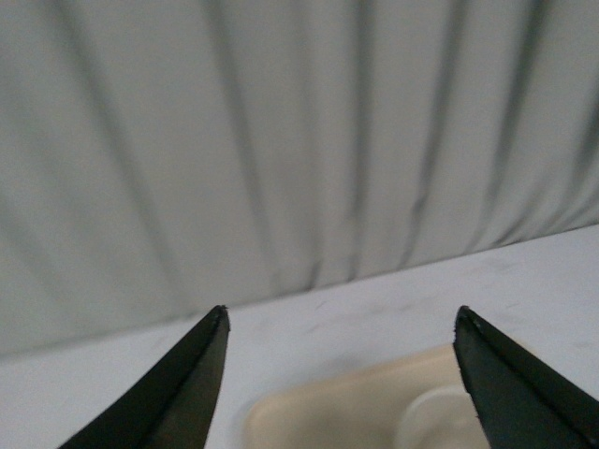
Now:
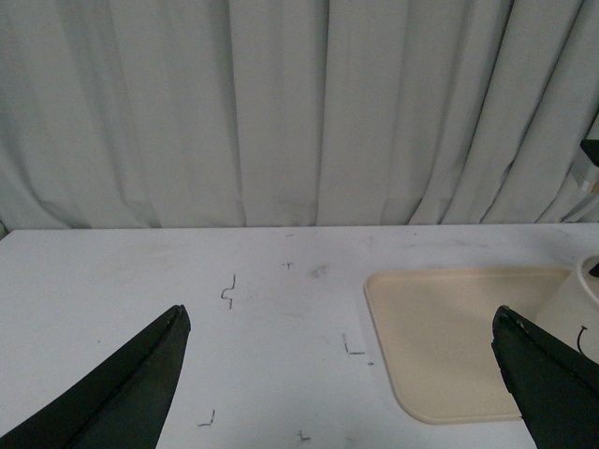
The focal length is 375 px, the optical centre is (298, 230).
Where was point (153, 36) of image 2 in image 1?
out of view
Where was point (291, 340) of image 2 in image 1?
out of view
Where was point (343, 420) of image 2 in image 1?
out of view
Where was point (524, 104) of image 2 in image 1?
[418, 153]
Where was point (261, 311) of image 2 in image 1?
out of view
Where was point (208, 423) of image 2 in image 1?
out of view
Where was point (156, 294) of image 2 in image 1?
out of view
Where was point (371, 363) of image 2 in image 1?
out of view
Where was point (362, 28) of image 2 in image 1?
[159, 100]
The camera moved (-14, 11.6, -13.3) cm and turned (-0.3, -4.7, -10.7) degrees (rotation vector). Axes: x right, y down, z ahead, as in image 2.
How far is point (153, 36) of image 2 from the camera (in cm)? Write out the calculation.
In image 1: out of view, so can't triangulate
Depth ≈ 43.8 cm
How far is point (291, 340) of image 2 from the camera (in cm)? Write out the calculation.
In image 1: out of view, so can't triangulate
Depth ≈ 42.2 cm
